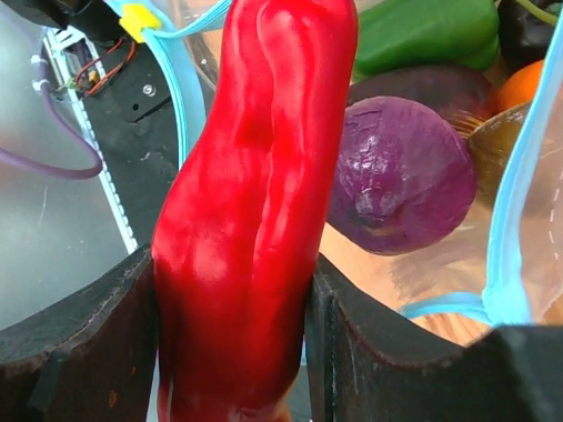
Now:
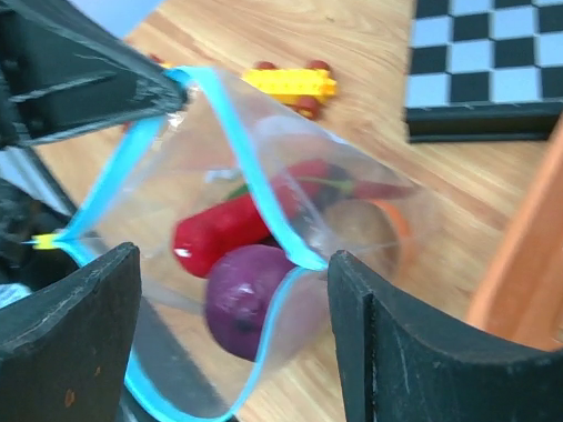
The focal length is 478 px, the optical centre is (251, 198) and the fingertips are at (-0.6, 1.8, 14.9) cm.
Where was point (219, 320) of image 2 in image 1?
[340, 201]
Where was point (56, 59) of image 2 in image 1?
out of view
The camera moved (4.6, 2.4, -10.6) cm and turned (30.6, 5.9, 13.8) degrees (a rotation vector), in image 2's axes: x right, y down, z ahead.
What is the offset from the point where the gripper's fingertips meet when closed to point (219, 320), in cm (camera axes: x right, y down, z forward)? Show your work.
In image 1: (340, 201)
Lens distortion: small
Without the rotation = (340, 201) rotated by (-30.6, -5.9, -13.8) degrees = (331, 460)
Shift in y = 460 − 320 = 140 px
Pixels from centre = 460 − 198 = 262 px
Depth = (focal length × move down − pixels from centre × move ahead) / shift = (478 × 2.4 − 262 × (-10.6)) / 140 = (1147.2 − (-2777.2)) / 140 = 3924.4 / 140 = 28.0 cm
Right of the camera = (x − centre x) × depth / focal length = (219 − 251) × 28.0 / 478 = -1.9 cm
Down from the camera = (y − centre y) × depth / focal length = (320 − 198) × 28.0 / 478 = 7.1 cm
Offset = (right, down, depth) − fingertips = (-1.9, 7.1, 28.0) − (-0.6, 1.8, 14.9) = (-1.3, 5.3, 13.1) cm
Between the fingers? no
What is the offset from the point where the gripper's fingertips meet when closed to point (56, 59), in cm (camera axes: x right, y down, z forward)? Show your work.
In image 1: out of view, so can't triangulate
Depth by eye ≈ 22.1 cm
Right of the camera = (x − centre x) × depth / focal length = (56 − 251) × 22.1 / 478 = -9.0 cm
Down from the camera = (y − centre y) × depth / focal length = (59 − 198) × 22.1 / 478 = -6.4 cm
Offset = (right, down, depth) − fingertips = (-9.0, -6.4, 22.1) − (-0.6, 1.8, 14.9) = (-8.4, -8.2, 7.2) cm
Between the fingers? no
